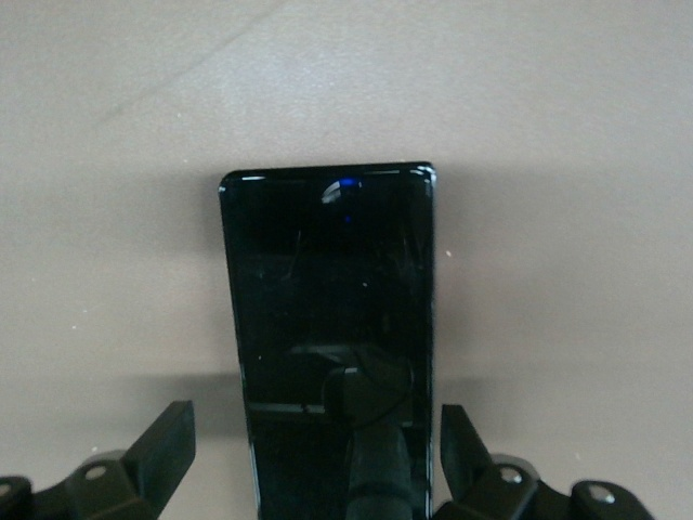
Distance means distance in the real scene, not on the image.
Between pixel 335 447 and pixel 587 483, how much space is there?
0.090 metres

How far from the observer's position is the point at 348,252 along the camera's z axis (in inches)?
5.68

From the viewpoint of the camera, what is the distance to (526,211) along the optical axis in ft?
0.493

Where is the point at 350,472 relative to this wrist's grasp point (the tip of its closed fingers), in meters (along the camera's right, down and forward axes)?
(0.011, 0.024, 0.001)

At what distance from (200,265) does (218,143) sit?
45mm

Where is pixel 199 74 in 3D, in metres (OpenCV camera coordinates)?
(-0.050, -0.063, 0.139)

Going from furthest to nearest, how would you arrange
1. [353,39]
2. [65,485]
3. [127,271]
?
[127,271] > [353,39] > [65,485]

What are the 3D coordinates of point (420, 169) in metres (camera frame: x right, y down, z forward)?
(0.023, -0.030, 0.138)

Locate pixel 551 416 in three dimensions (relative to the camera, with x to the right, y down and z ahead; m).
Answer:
(0.083, 0.064, 0.171)

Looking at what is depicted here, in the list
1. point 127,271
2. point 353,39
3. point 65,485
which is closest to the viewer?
point 65,485

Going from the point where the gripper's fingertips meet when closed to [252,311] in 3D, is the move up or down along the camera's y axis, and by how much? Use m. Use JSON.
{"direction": "up", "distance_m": 0.042}

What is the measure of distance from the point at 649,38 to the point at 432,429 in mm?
156

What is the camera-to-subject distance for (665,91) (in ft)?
0.458

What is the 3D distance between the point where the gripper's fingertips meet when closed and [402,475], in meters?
0.040

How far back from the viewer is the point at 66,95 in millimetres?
141

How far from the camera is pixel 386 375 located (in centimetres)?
15.5

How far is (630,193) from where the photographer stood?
148 mm

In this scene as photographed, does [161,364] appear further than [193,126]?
Yes

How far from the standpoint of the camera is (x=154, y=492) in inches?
4.68

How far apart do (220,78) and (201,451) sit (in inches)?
5.83

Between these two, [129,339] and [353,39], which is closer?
[353,39]

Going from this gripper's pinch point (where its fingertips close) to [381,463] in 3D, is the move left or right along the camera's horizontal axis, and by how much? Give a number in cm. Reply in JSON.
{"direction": "right", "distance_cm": 2.4}

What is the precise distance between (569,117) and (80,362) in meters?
0.205

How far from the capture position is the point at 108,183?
5.85 inches

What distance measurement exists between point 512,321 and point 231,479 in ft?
0.447

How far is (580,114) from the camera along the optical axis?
5.57 inches
